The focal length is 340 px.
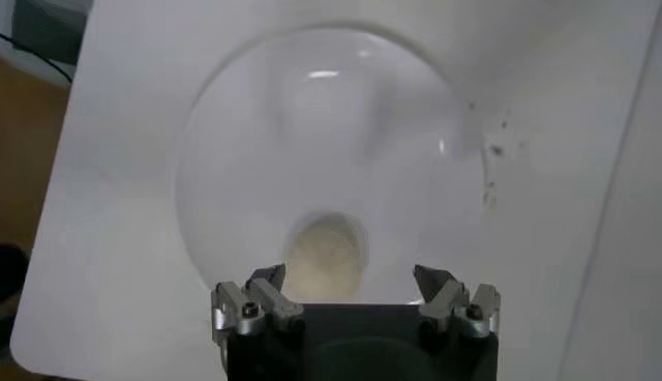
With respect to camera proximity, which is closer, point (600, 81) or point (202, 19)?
point (202, 19)

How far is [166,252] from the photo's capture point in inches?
13.65

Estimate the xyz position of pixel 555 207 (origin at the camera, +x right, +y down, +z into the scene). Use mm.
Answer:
(257, 18, 391)

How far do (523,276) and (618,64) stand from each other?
0.878 feet

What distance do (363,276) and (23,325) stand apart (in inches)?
13.57

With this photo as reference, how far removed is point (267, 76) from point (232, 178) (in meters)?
0.107

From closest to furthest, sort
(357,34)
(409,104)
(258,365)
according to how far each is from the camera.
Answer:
(258,365)
(357,34)
(409,104)

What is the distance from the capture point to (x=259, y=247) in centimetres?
34.9

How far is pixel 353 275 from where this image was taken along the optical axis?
36.2cm

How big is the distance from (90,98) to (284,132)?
19.3cm

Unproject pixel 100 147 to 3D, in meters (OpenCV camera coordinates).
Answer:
(-0.233, -0.044, 0.334)

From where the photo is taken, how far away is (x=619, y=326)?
404 millimetres

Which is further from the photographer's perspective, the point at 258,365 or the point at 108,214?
the point at 108,214

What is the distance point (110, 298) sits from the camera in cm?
34.3

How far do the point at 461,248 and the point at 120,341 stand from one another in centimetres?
37.2

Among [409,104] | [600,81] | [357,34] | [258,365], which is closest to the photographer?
[258,365]

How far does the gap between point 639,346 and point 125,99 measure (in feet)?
2.118

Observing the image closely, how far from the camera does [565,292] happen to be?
400 millimetres

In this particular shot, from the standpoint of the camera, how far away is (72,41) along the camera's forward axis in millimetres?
801

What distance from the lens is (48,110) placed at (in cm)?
90.7

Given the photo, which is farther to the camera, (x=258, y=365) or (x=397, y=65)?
(x=397, y=65)

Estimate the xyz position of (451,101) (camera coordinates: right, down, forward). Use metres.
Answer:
(0.120, -0.092, 0.346)

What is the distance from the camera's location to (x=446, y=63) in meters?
0.367
